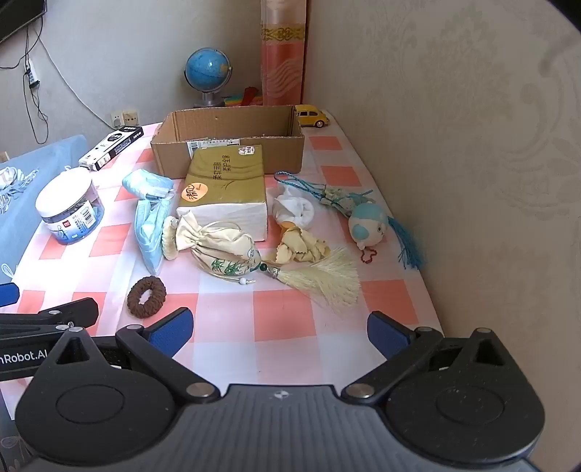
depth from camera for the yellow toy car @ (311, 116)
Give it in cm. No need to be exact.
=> Roughly 51 cm.
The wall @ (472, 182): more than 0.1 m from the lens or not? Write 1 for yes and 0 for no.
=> 1
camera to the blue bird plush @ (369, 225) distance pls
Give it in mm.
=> 285 mm, roughly.
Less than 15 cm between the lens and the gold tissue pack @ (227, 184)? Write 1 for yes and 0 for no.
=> 0
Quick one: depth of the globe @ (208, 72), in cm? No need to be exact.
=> Roughly 94 cm.
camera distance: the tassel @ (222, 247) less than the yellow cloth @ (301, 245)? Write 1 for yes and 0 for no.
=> 1
